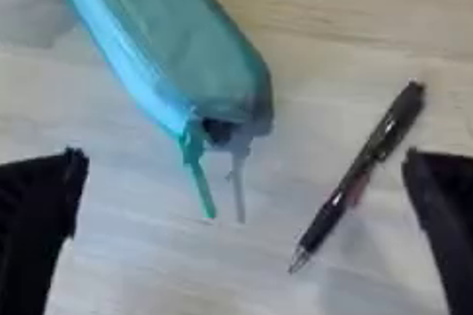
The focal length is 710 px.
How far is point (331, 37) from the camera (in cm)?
48.3
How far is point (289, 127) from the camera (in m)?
0.48
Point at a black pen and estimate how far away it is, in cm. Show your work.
Position in the image: (409, 104)
Edge pixels: (295, 271), (422, 84)
Span in the image = sqrt((422 - 295)^2 + (271 - 84)^2) = 226 px
Actual span ≈ 14.5 cm
Distance = focal length * actual span / span in the image = 710 * 14.5 / 226 = 45.6 cm
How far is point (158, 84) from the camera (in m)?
0.42
